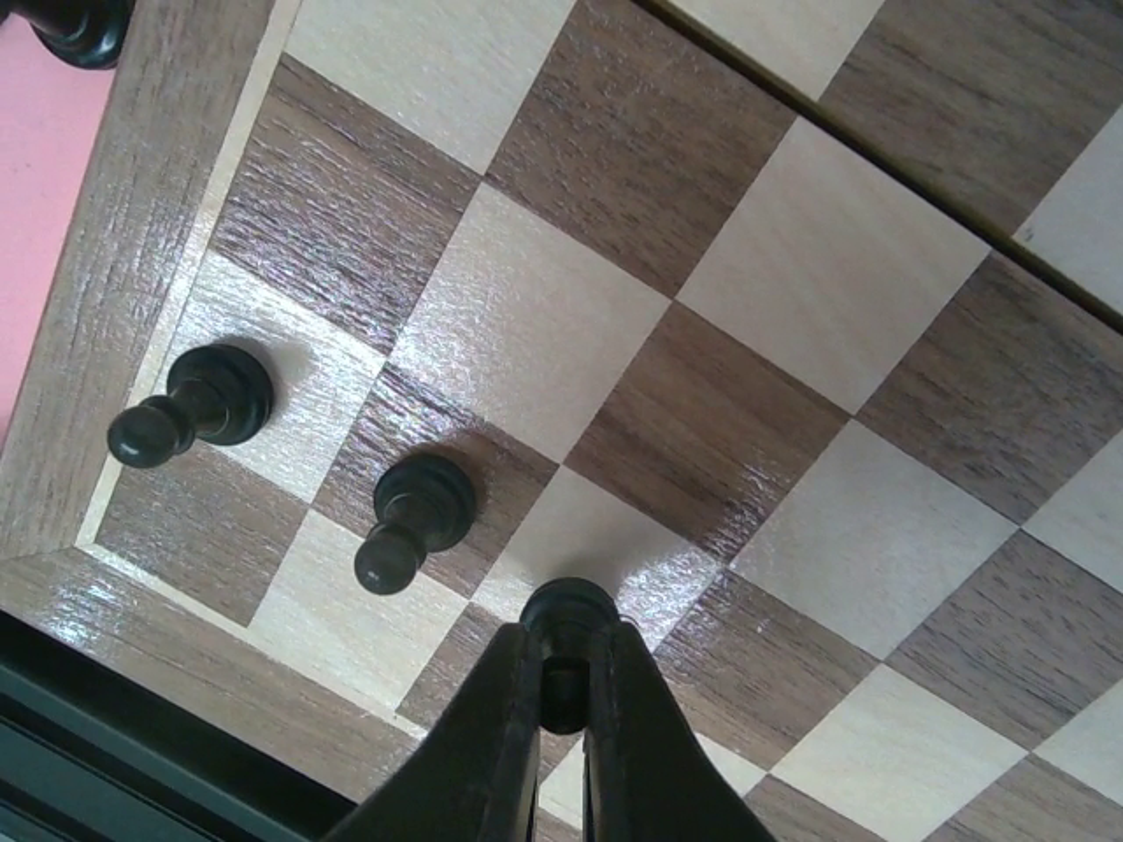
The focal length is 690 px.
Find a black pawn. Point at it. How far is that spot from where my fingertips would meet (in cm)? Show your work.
Where the fingertips would meet: at (570, 663), depth ≈ 9.5 cm
Black pawn: at (220, 390), depth ≈ 9.9 cm
Forward = object depth - fingertip depth = 9.9 - 9.5 = 0.4 cm
Right of the fingertips ≈ -5.1 cm
Down from the fingertips ≈ -3.8 cm
Distance = sqrt(forward^2 + right^2 + down^2) = sqrt(0.4^2 + (-5.1)^2 + (-3.8)^2) = 6.4 cm
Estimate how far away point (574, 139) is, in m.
0.089
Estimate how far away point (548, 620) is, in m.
0.104
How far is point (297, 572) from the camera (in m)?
0.118
